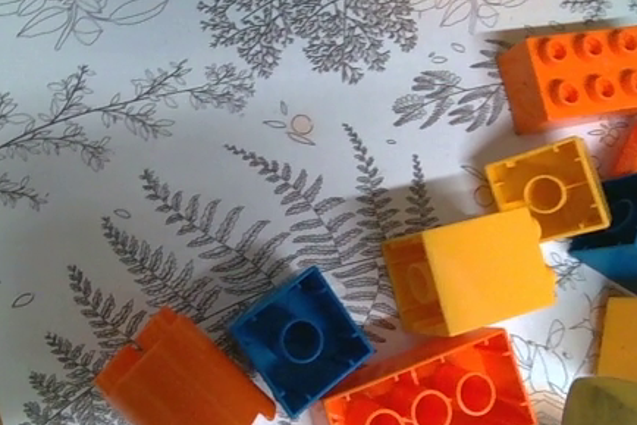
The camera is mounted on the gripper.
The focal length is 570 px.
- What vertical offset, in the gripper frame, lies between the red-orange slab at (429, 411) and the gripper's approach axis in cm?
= down by 6.3
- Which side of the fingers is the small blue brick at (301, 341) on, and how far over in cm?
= right by 0.7
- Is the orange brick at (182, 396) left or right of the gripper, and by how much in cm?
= left by 2.6
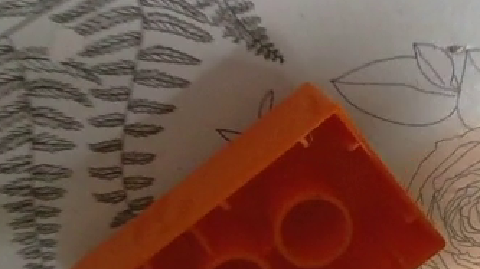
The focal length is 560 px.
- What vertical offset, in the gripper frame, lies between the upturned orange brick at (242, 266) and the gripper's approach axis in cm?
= down by 0.1
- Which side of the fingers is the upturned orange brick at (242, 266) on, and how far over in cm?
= right by 0.5
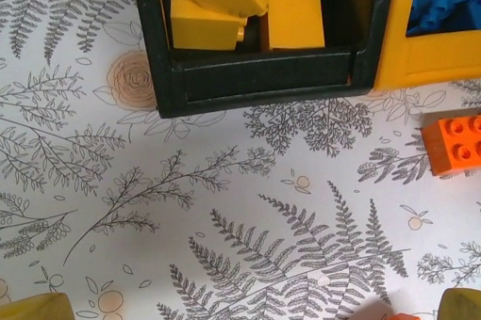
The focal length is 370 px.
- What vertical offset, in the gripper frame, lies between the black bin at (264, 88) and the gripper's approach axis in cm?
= up by 2.7
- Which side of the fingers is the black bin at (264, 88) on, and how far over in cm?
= right by 0.6
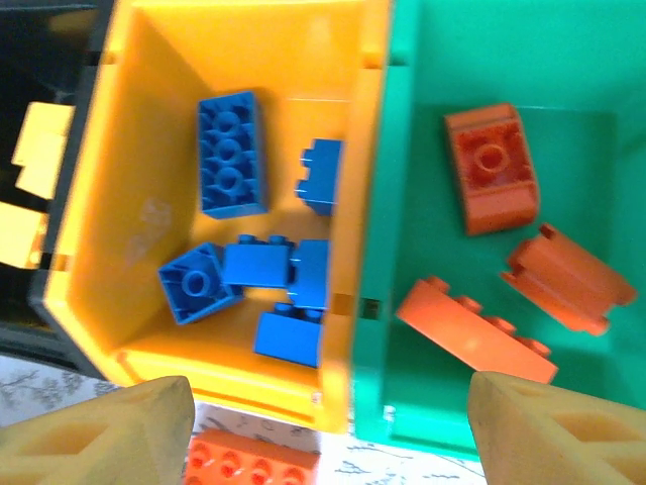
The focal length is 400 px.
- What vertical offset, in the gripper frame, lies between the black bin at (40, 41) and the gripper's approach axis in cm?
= up by 8.0
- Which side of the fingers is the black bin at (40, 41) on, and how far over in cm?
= left by 15.2
